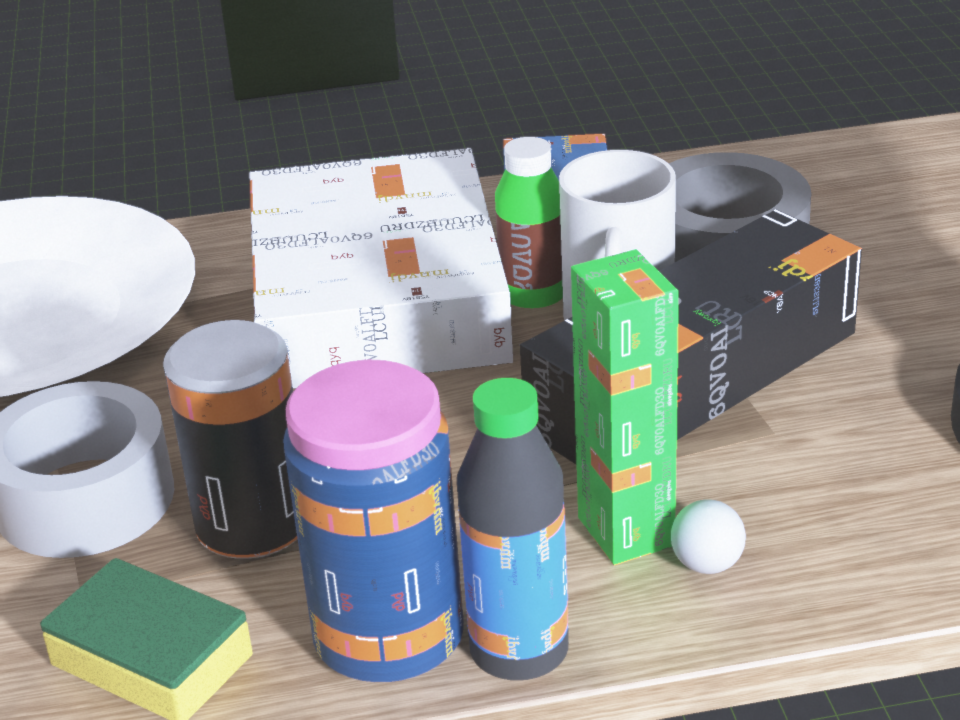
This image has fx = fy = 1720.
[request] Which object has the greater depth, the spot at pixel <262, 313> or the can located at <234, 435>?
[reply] The spot at pixel <262, 313> is further.
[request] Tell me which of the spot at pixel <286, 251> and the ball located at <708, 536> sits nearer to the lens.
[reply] Closer: the ball located at <708, 536>
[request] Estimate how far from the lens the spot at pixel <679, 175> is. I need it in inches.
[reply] The depth is 47.4 in.
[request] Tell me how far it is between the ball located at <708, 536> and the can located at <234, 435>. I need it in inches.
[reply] Roughly 10.1 in.
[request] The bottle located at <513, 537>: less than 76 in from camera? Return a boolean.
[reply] True
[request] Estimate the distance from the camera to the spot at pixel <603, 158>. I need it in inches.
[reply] Around 44.1 in.
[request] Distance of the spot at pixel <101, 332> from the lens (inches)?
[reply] 45.6 in or so.
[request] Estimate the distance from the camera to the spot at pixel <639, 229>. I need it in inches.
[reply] I'd estimate 42.2 in.
